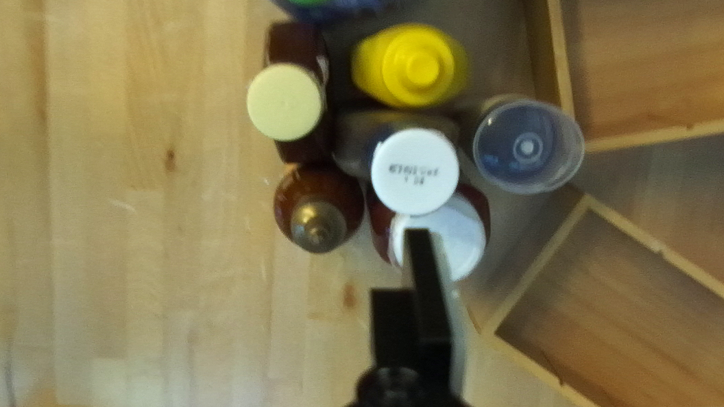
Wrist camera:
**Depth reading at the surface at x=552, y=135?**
40.2 cm

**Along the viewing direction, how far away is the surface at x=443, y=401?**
10.1 cm

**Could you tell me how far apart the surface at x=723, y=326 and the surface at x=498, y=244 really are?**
19.3 cm

